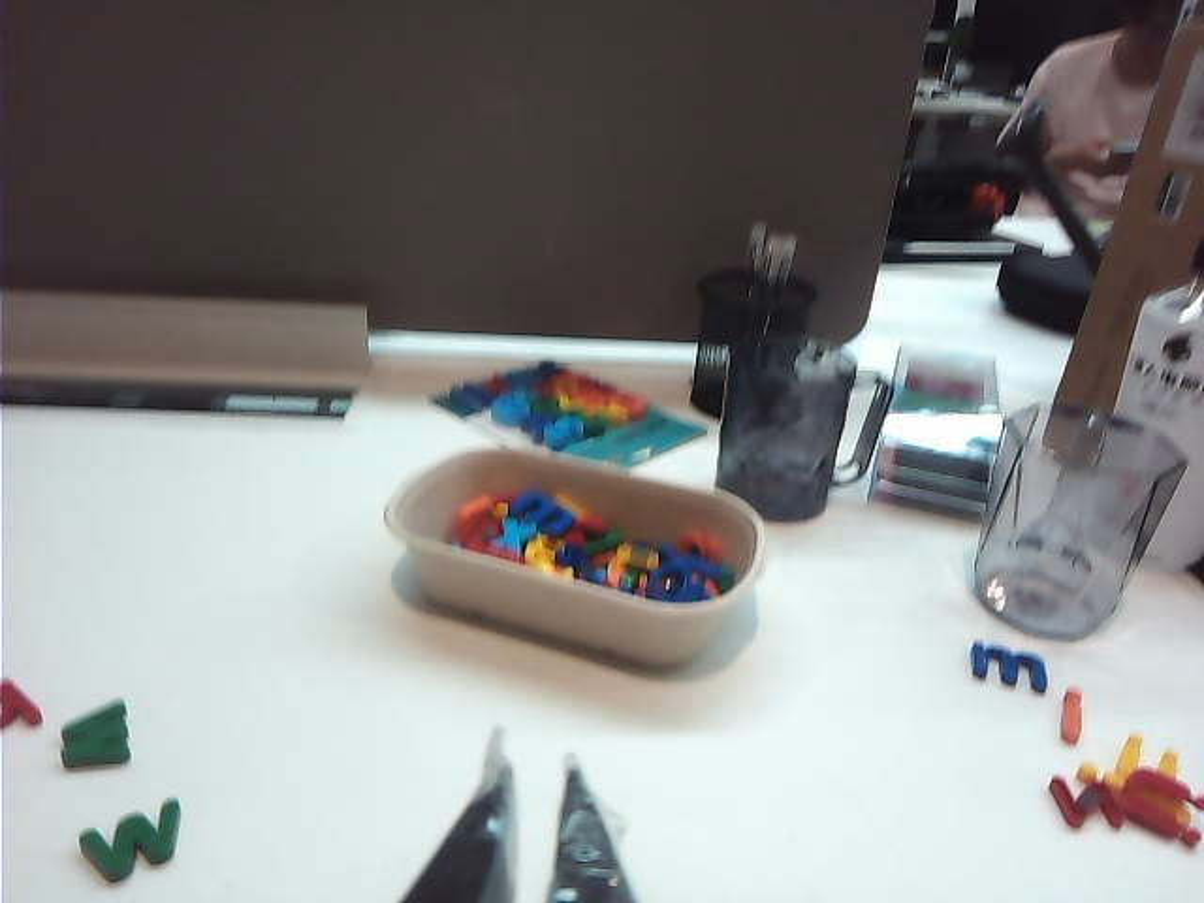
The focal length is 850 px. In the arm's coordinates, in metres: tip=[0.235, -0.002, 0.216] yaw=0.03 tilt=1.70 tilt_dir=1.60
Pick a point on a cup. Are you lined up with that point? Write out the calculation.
Cup: at (1084, 480)
Where the gripper would land if it went straight down: below the image
Gap right in the image ~ 0.228 m
Gap up in the image ~ 0.291 m
Image right, in the arm's axes = (cos(yaw), sin(yaw)) = (cos(0.03), sin(0.03)) = (1.000, 0.030)
Image up, in the arm's axes = (-sin(yaw), cos(yaw)) = (-0.030, 1.000)
Move = gap right * image right + gap up * image up = 0.228 * (1.000, 0.030) + 0.291 * (-0.030, 1.000) = (0.219, 0.298) m
Target = tip + move = (0.235, -0.002) + (0.219, 0.298) = (0.454, 0.296) m
Distance to move = sqrt(0.219**2 + 0.298**2) = 0.370 m
Lined up (within 0.02 m)? 0.370 >= 0.02, so no
